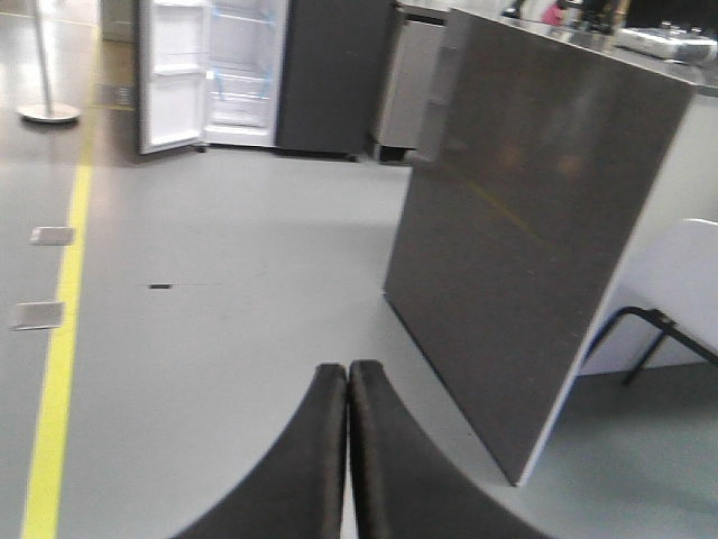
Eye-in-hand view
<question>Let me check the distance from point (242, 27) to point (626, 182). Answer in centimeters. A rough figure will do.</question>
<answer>256 centimeters</answer>
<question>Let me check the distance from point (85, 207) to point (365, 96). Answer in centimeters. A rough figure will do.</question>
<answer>150 centimeters</answer>
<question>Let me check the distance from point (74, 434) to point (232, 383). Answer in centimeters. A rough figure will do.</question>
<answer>37 centimeters</answer>
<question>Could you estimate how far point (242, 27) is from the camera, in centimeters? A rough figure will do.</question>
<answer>306 centimeters</answer>
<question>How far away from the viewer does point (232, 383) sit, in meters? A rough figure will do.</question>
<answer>1.41 meters</answer>
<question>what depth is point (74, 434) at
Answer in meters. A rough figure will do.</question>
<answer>1.20 meters</answer>
